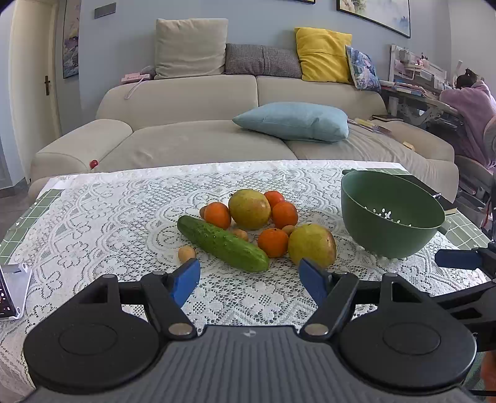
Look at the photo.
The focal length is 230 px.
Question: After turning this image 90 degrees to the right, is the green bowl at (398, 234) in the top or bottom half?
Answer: bottom

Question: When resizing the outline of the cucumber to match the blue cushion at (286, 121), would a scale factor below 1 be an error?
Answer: yes

